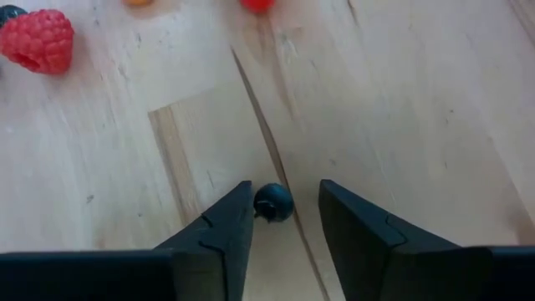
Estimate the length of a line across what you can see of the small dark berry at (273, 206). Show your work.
Actual size ≈ 1.5 cm
Edges: (273, 183), (273, 221)
Size in the image = 221 - 183 = 38 px
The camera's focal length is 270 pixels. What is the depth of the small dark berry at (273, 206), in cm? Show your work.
Depth = focal length × actual size / size in the image = 270 × 1.5 / 38 = 10.7 cm
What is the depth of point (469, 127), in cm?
10.9
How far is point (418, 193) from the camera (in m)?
0.107
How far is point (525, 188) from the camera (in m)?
0.106
